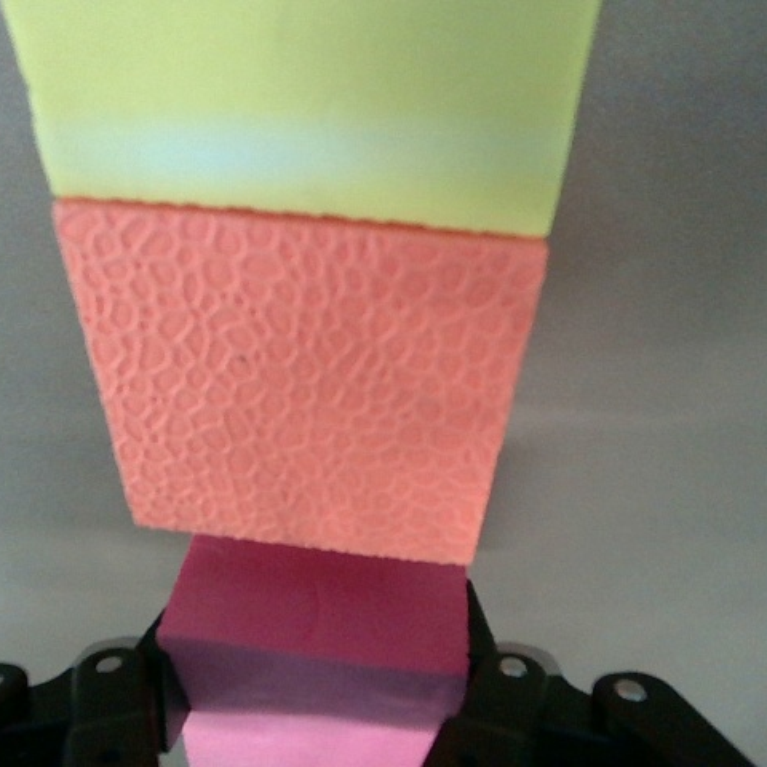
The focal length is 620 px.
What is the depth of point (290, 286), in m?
0.09
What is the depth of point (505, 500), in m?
0.18
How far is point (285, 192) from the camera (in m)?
0.08
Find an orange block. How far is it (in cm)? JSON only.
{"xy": [307, 374], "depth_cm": 9.3}
